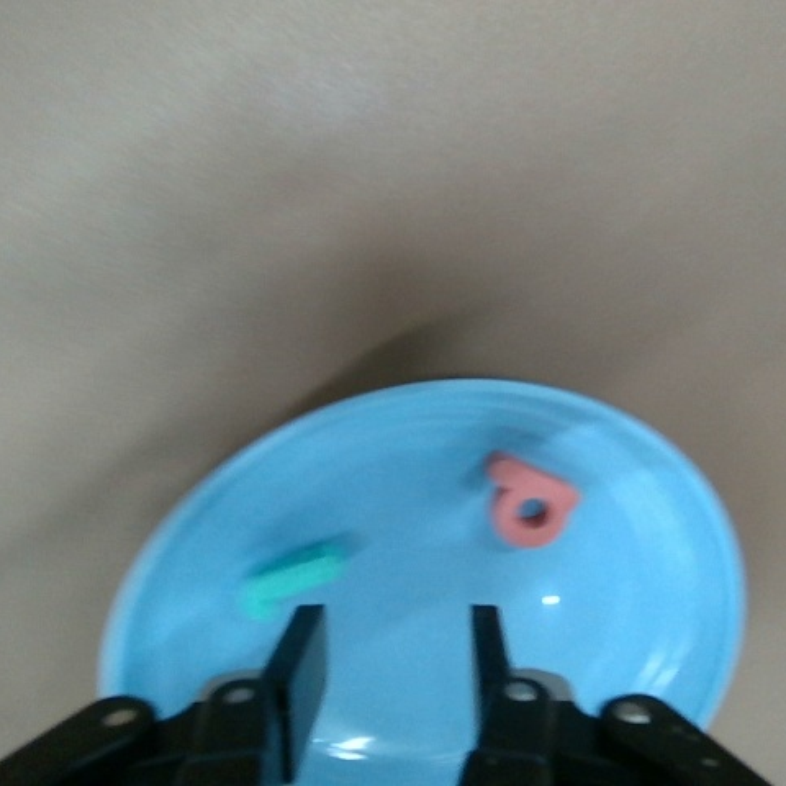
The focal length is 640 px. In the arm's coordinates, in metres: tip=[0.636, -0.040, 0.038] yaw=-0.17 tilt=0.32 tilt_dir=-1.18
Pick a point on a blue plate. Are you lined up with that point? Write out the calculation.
Blue plate: pixel (352, 511)
Spot straight below the gripper: (381, 558)
Offset right in the image ≈ -0.008 m
Offset up in the image ≈ 0.017 m
Image right, in the arm's axes = (cos(yaw), sin(yaw)) = (cos(-0.17), sin(-0.17)) = (0.986, -0.169)
Image up, in the arm's axes = (-sin(yaw), cos(yaw)) = (0.169, 0.986)
Move = offset right × image right + offset up × image up = -0.008 × (0.986, -0.169) + 0.017 × (0.169, 0.986) = (-0.005, 0.018) m
Target = tip + move = (0.636, -0.040) + (-0.005, 0.018) = (0.631, -0.022) m
Distance to move = √((-0.005)² + 0.018²) = 0.019 m
Lined up (within 0.02 m)? 0.019 < 0.02, so yes
